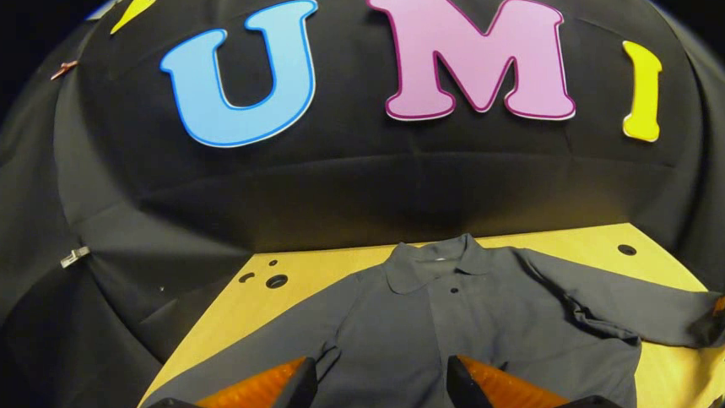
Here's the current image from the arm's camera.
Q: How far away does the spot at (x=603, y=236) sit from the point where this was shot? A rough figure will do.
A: 20in
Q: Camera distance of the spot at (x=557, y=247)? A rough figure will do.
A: 20in
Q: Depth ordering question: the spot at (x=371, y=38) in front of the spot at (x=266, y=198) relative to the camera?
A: yes
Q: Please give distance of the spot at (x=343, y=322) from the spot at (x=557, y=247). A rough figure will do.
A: 20in
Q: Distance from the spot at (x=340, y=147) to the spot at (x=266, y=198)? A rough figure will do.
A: 9in
